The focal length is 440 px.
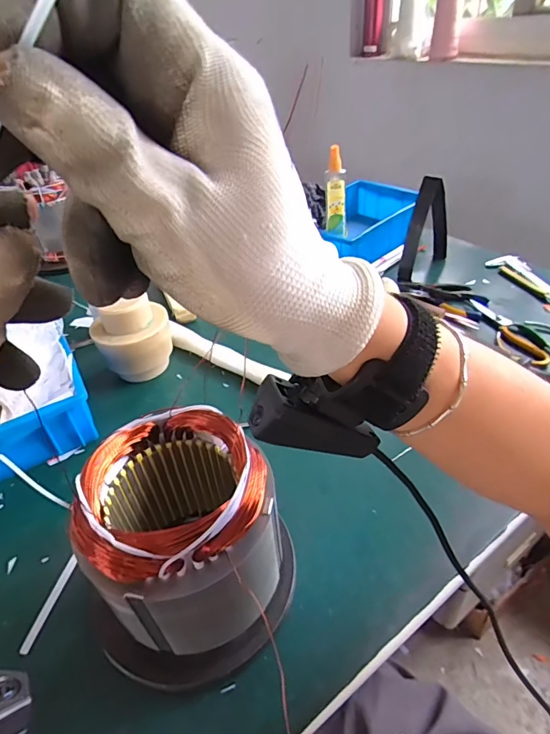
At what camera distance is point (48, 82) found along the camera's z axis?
10.5 cm

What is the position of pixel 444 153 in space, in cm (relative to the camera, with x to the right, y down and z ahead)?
(57.7, -72.5, 150.7)

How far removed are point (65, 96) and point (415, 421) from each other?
184 mm

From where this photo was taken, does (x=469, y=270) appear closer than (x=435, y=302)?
No

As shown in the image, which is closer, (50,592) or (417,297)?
(50,592)

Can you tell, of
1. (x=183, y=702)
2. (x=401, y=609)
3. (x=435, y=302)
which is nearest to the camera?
(x=183, y=702)

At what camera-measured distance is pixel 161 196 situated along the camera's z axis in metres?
0.12

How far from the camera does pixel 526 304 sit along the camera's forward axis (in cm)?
81.4

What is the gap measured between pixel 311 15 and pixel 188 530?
188.2 centimetres

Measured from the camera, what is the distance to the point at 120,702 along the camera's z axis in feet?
1.20

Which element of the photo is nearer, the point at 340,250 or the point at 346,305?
the point at 346,305

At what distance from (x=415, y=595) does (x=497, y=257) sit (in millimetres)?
739

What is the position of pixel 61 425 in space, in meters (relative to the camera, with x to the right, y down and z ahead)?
(-0.269, 0.073, 0.557)

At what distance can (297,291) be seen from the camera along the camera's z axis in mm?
147

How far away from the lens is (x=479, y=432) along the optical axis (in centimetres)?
21.5

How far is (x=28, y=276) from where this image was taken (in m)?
0.15

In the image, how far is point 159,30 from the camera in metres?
0.11

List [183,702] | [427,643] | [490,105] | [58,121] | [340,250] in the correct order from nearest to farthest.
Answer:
[58,121] < [183,702] < [340,250] < [427,643] < [490,105]

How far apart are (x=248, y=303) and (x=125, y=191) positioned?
0.05m

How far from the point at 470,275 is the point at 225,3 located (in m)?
1.78

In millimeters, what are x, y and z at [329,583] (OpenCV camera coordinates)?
(54, 212, 434)

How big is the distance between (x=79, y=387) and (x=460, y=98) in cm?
139.6

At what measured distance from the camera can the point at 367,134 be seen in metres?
1.70
